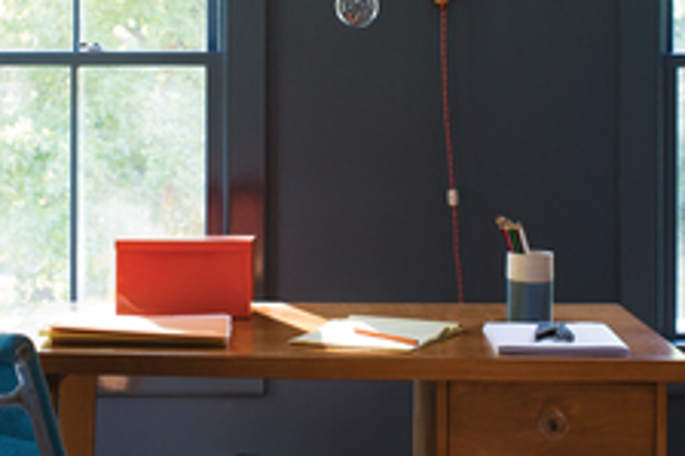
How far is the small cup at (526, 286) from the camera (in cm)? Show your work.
Edge pixels: (529, 250), (529, 322)
Physical size ≈ 14.5 cm
Size in pixels = 322 - 250 = 72 px
Focal length ≈ 1230 px
Distance from the camera = focal length * physical size / size in pixels = 1230 * 14.5 / 72 = 247.7 cm
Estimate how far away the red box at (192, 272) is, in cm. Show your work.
Edge pixels: (115, 276), (253, 276)
Physical size ≈ 28.9 cm
Size in pixels = 253 - 115 = 138 px
Distance from the camera = focal length * physical size / size in pixels = 1230 * 28.9 / 138 = 257.6 cm
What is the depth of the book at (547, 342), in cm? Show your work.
Edge pixels: (484, 336), (620, 338)
Physical size ≈ 24.4 cm
Size in pixels = sqrt((620 - 484)^2 + (338 - 336)^2) = 136 px
Distance from the camera = focal length * physical size / size in pixels = 1230 * 24.4 / 136 = 220.7 cm
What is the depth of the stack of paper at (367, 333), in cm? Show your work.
Edge pixels: (302, 333), (458, 333)
Physical size ≈ 29.7 cm
Size in pixels = 458 - 302 = 156 px
Distance from the camera = focal length * physical size / size in pixels = 1230 * 29.7 / 156 = 234.2 cm
